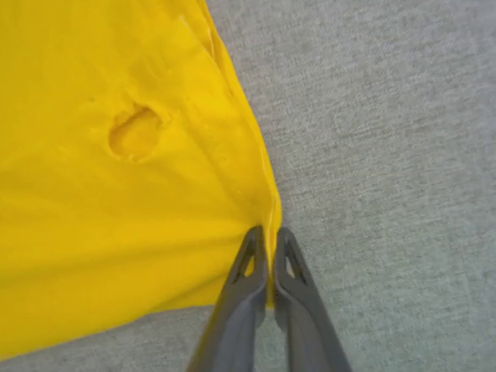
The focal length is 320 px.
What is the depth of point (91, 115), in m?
0.104
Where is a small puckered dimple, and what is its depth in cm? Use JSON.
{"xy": [134, 131], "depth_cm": 10.4}
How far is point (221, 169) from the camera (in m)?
0.099
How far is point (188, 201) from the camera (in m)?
0.104
